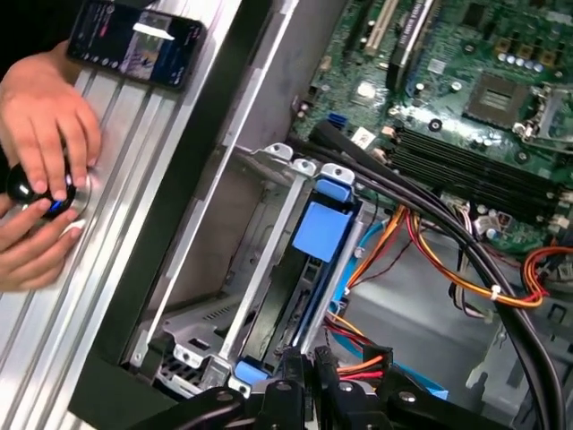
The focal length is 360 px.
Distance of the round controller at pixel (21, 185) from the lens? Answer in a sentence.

The camera depth at the round controller at pixel (21, 185) is 35.4 centimeters.

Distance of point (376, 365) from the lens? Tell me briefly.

The camera depth at point (376, 365) is 18.5 centimeters.

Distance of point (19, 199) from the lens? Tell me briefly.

The camera depth at point (19, 199) is 35.6 centimeters.

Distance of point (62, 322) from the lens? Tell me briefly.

The camera depth at point (62, 322) is 39.0 centimeters.

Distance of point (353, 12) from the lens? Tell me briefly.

The camera depth at point (353, 12) is 33.5 centimeters.

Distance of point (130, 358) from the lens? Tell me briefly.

The camera depth at point (130, 358) is 18.8 centimeters.

